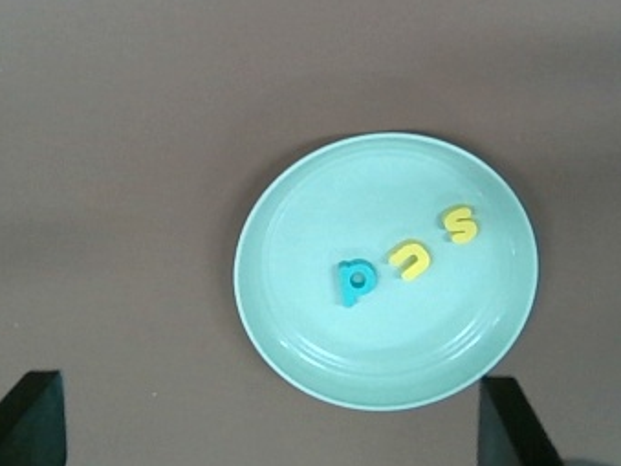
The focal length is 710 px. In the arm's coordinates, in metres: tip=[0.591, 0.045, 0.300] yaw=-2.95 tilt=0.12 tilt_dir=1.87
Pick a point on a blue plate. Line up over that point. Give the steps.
Blue plate: pixel (363, 336)
Going straight down, the gripper lands at: (296, 117)
Offset right in the image ≈ 0.043 m
Offset up in the image ≈ -0.157 m
Image right, in the arm's axes = (cos(yaw), sin(yaw)) = (cos(-2.95), sin(-2.95)) = (-0.982, -0.190)
Image up, in the arm's axes = (-sin(yaw), cos(yaw)) = (0.190, -0.982)
Move = offset right * image right + offset up * image up = 0.043 * (-0.982, -0.190) + (-0.157) * (0.190, -0.982) = (-0.072, 0.146) m
Target = tip + move = (0.591, 0.045) + (-0.072, 0.146) = (0.519, 0.191) m
Length of the move = sqrt((-0.072)^2 + 0.146^2) = 0.163 m
Lined up before moving (within 0.02 m)? 0.163 >= 0.02, so no
